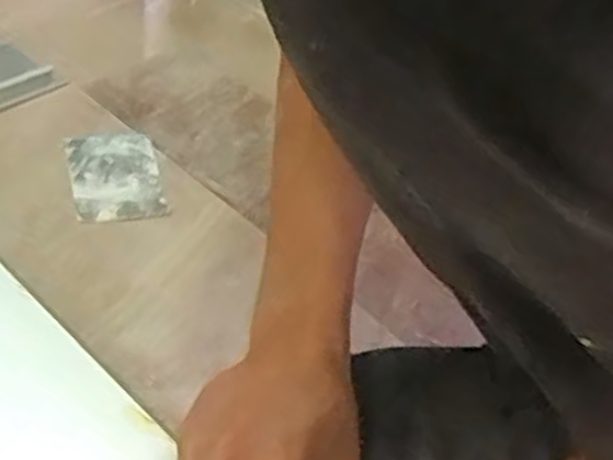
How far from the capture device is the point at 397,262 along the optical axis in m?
0.644

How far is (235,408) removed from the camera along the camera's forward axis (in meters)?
0.403

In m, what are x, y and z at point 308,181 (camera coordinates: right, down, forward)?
(0.000, -0.028, 0.453)

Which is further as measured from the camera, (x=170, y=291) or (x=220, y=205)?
(x=220, y=205)

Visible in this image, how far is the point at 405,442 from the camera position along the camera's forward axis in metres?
0.476

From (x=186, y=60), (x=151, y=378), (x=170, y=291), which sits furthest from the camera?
(x=186, y=60)

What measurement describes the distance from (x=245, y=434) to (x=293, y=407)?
0.029 m

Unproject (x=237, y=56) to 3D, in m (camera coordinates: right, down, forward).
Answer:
(-0.079, -0.196, 0.869)

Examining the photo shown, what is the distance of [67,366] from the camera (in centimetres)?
50.9

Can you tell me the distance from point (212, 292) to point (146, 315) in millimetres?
57

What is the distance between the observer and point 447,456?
18.71 inches

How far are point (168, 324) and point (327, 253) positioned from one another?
0.170 m

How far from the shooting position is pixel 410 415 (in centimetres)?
48.8

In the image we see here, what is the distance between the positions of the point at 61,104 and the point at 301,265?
0.391m

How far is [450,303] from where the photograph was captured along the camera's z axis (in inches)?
24.91

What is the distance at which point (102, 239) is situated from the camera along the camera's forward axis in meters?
0.600

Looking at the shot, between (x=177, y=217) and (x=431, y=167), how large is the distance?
0.430m

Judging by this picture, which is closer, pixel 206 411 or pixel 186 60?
pixel 206 411

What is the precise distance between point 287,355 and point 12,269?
243 mm

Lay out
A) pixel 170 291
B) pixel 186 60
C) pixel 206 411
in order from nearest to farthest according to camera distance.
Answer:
pixel 206 411 → pixel 170 291 → pixel 186 60

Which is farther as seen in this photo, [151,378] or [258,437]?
[151,378]

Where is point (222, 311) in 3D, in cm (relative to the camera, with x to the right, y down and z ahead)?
(-6.4, 6.1, 57.6)

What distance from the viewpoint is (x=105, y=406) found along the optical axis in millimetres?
491
